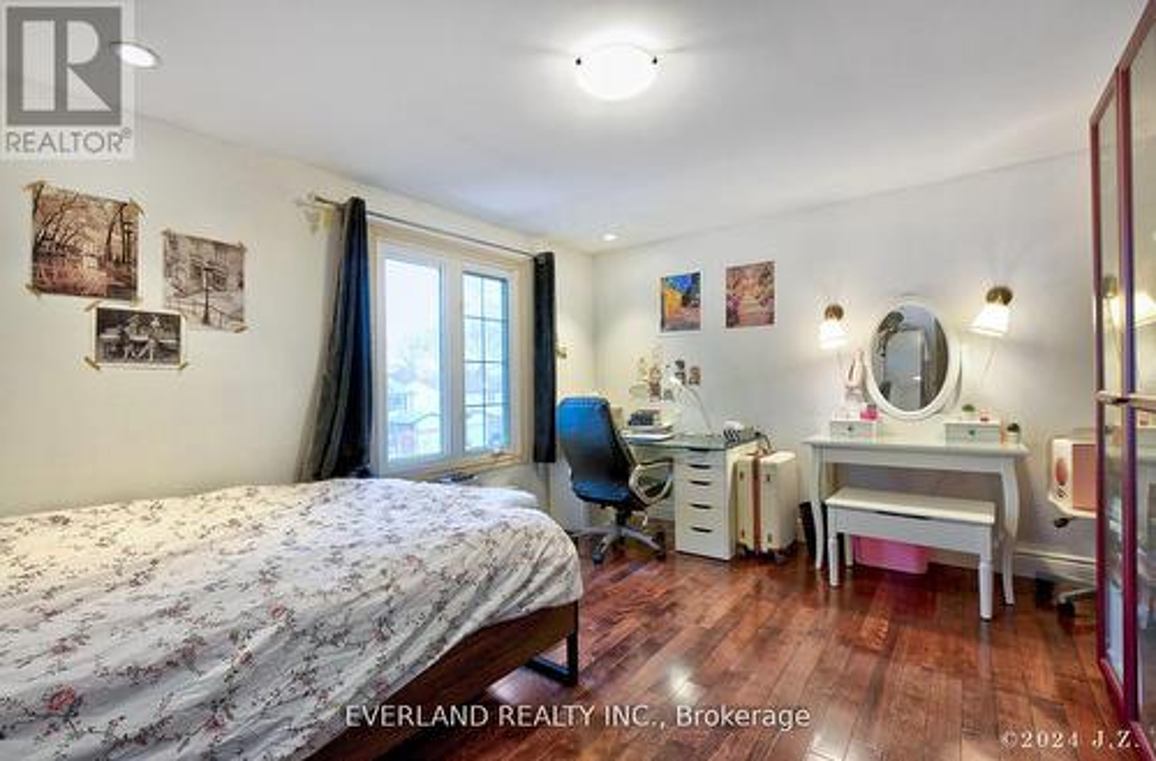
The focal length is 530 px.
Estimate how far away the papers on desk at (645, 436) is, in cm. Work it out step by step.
Endpoints: (622, 435), (674, 435)
True size ≈ 38.1 cm
Size in pixels = 674 − 622 = 52 px
Depth = focal length × true size / size in pixels = 530 × 38.1 / 52 = 388.3 cm
